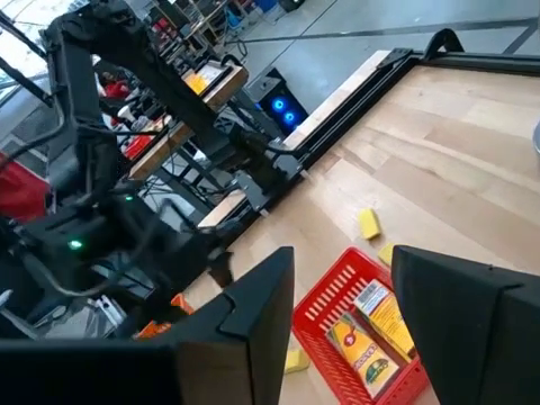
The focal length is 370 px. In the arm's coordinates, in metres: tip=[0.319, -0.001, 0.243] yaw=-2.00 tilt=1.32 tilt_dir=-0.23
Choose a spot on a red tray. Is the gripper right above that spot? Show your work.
Red tray: at (353, 270)
Spot straight below the gripper: below the picture
Offset right in the picture ≈ -0.121 m
Offset up in the picture ≈ 0.202 m
Picture right, in the arm's axes = (cos(yaw), sin(yaw)) = (cos(-2.00), sin(-2.00)) = (-0.416, -0.909)
Picture up, in the arm's axes = (-sin(yaw), cos(yaw)) = (0.909, -0.416)
Move = offset right * picture right + offset up * picture up = -0.121 * (-0.416, -0.909) + 0.202 * (0.909, -0.416) = (0.234, 0.026) m
Goal = tip + move = (0.319, -0.001) + (0.234, 0.026) = (0.553, 0.025) m
Length of the move = sqrt(0.234^2 + 0.026^2) = 0.235 m
Lined up (within 0.02 m)? 0.235 >= 0.02, so no
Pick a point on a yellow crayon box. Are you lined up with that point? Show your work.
Yellow crayon box: at (376, 303)
Spot straight below the gripper: below the picture
Offset right in the picture ≈ -0.104 m
Offset up in the picture ≈ 0.158 m
Picture right, in the arm's axes = (cos(yaw), sin(yaw)) = (cos(-2.00), sin(-2.00)) = (-0.416, -0.909)
Picture up, in the arm's axes = (-sin(yaw), cos(yaw)) = (0.909, -0.416)
Move = offset right * picture right + offset up * picture up = -0.104 * (-0.416, -0.909) + 0.158 * (0.909, -0.416) = (0.187, 0.029) m
Goal = tip + move = (0.319, -0.001) + (0.187, 0.029) = (0.506, 0.028) m
Length of the move = sqrt(0.187^2 + 0.029^2) = 0.189 m
Lined up (within 0.02 m)? 0.189 >= 0.02, so no
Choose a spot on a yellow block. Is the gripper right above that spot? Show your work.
Yellow block: at (366, 217)
Spot straight below the gripper: below the picture
Offset right in the picture ≈ -0.108 m
Offset up in the picture ≈ 0.307 m
Picture right, in the arm's axes = (cos(yaw), sin(yaw)) = (cos(-2.00), sin(-2.00)) = (-0.416, -0.909)
Picture up, in the arm's axes = (-sin(yaw), cos(yaw)) = (0.909, -0.416)
Move = offset right * picture right + offset up * picture up = -0.108 * (-0.416, -0.909) + 0.307 * (0.909, -0.416) = (0.324, -0.030) m
Goal = tip + move = (0.319, -0.001) + (0.324, -0.030) = (0.643, -0.031) m
Length of the move = sqrt(0.324^2 + (-0.030)^2) = 0.325 m
Lined up (within 0.02 m)? 0.325 >= 0.02, so no
